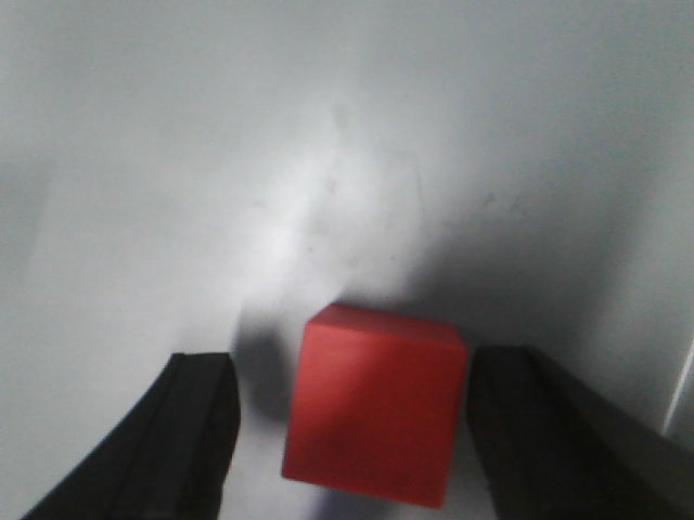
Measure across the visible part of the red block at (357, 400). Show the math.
Real size ≈ 3.2 cm
Edge pixels: (295, 389), (456, 418)
Size in pixels = √((456 - 295)² + (418 - 389)²) = 164 px
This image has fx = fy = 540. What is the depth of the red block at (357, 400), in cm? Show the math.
Distance = focal length · real size / size in pixels = 540 · 3.2 / 164 = 10.5 cm
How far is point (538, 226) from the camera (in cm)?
14.3
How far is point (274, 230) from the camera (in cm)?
15.6
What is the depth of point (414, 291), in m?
0.15
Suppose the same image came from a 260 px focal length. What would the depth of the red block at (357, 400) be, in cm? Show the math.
Distance = focal length · real size / size in pixels = 260 · 3.2 / 164 = 5.1 cm
